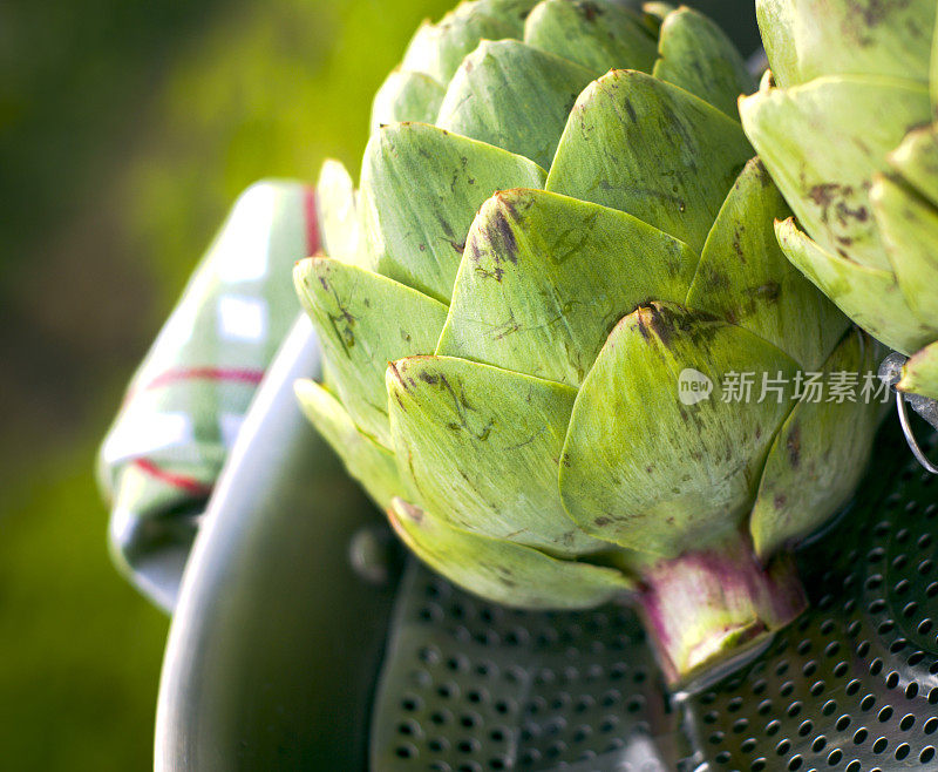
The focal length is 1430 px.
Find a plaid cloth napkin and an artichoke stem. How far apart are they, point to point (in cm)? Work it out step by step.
Plaid cloth napkin: at (201, 381), depth: about 34.9 cm
Artichoke stem: at (715, 604), depth: about 25.7 cm
Difference in the image plane: about 11.7 cm
Depth difference = 34.9 - 25.7 = 9.2 cm
Distance = sqrt(difference in the image plane^2 + depth difference^2) = sqrt(11.7^2 + 9.2^2) = 14.9 cm
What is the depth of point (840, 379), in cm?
24.5
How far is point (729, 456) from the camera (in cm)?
23.8
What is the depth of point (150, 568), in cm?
34.2
